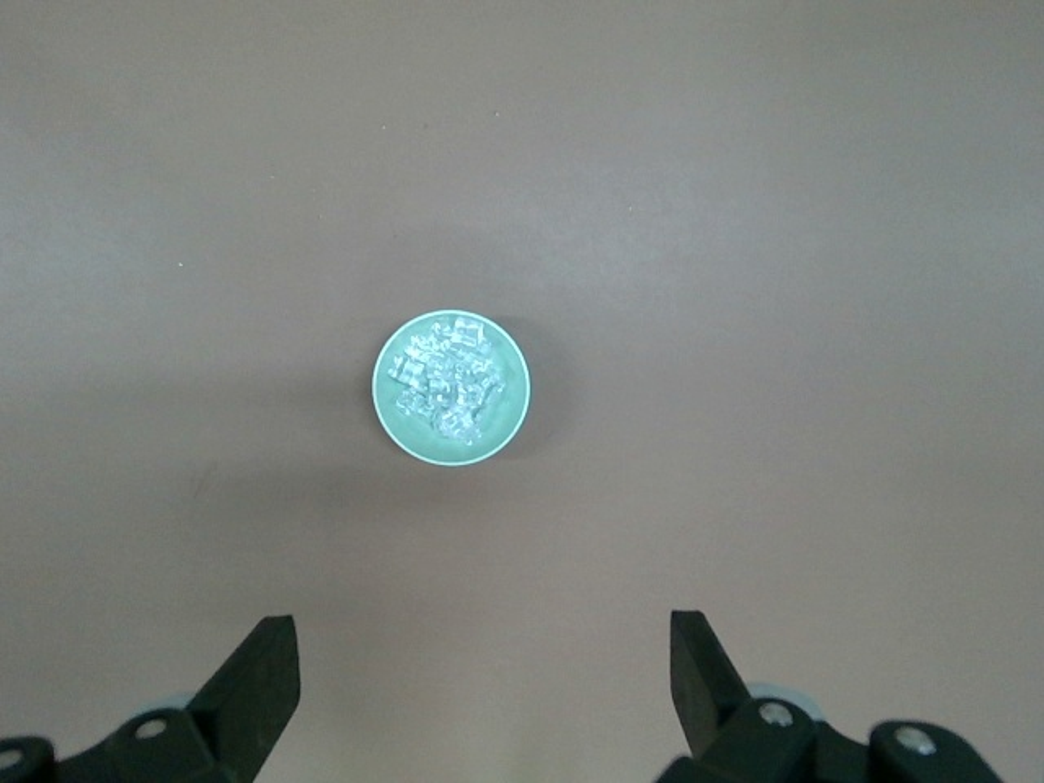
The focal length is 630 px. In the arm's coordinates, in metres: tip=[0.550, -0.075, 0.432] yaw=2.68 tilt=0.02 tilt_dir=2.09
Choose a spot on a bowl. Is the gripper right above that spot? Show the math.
Bowl: at (392, 416)
Where the gripper would land: (501, 402)
Error right in the image ~ -0.096 m
Error up in the image ~ -0.010 m
Image right, in the arm's axes = (cos(yaw), sin(yaw)) = (cos(2.68), sin(2.68)) = (-0.895, 0.445)
Image up, in the arm's axes = (-sin(yaw), cos(yaw)) = (-0.445, -0.895)
Move = error right * image right + error up * image up = -0.096 * (-0.895, 0.445) + (-0.010) * (-0.445, -0.895) = (0.090, -0.034) m
New position = tip + move = (0.550, -0.075) + (0.090, -0.034) = (0.640, -0.109) m
Distance to move = sqrt(0.090**2 + (-0.034)**2) = 0.096 m
Lined up (within 0.02 m)? 0.096 >= 0.02, so no
